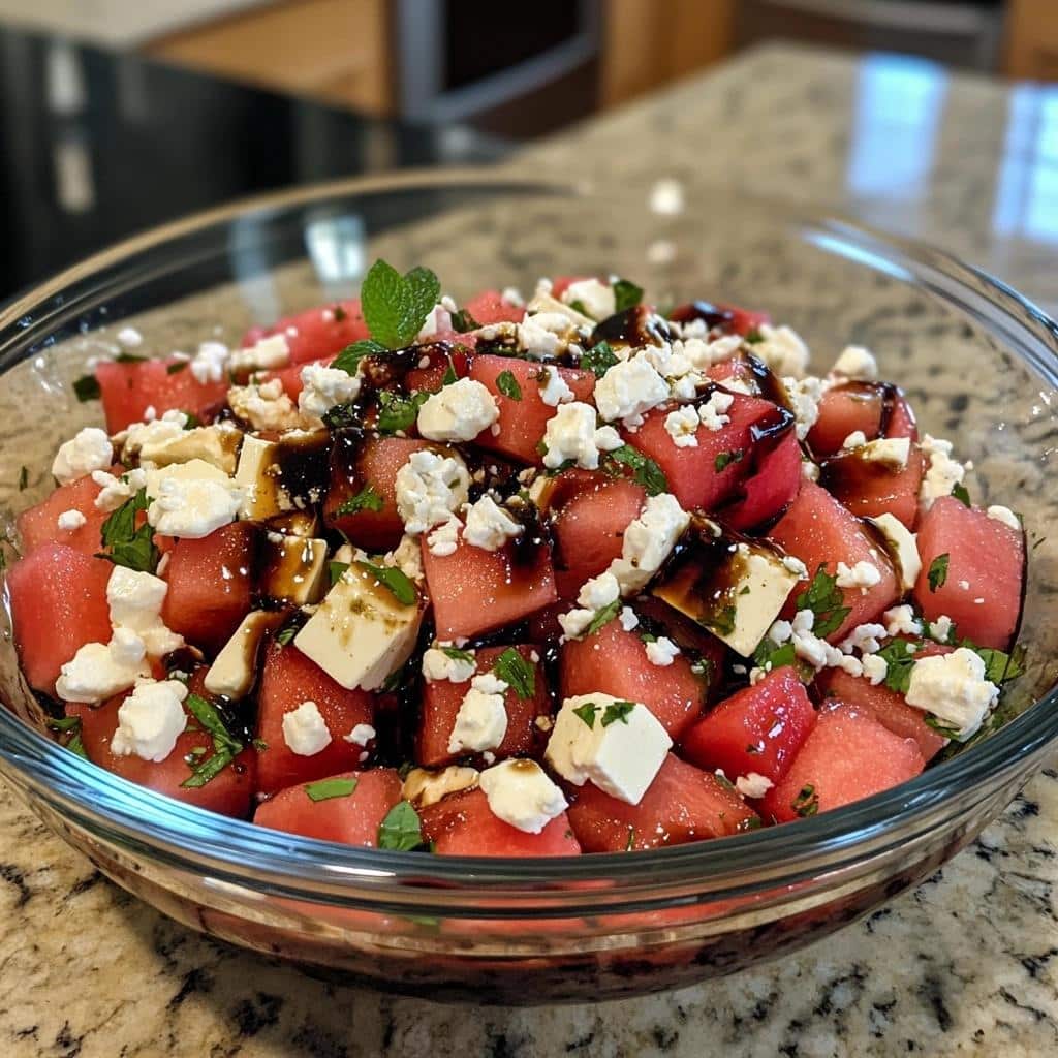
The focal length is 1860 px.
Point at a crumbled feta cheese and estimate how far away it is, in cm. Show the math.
Location: (608, 746)
Edge pixels: (554, 728), (663, 763)
Span in pixels = sqrt((663 - 554)^2 + (763 - 728)^2) = 114 px
Actual span ≈ 2.5 cm
Depth = focal length * actual span / span in pixels = 1860 * 2.5 / 114 = 40.8 cm
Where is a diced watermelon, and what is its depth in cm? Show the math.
Location: (659, 812)
Edge pixels: (570, 823), (744, 802)
Span in pixels = sqrt((744 - 570)^2 + (823 - 802)^2) = 175 px
Actual span ≈ 3.8 cm
Depth = focal length * actual span / span in pixels = 1860 * 3.8 / 175 = 40.4 cm
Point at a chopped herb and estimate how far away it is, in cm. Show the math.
Location: (397, 303)
Edge pixels: (381, 343), (413, 268)
Span in pixels = sqrt((413 - 381)^2 + (343 - 268)^2) = 82 px
Actual span ≈ 2.0 cm
Depth = focal length * actual span / span in pixels = 1860 * 2.0 / 82 = 45.4 cm
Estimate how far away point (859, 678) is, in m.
0.429
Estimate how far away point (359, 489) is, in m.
0.434
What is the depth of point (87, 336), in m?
0.551
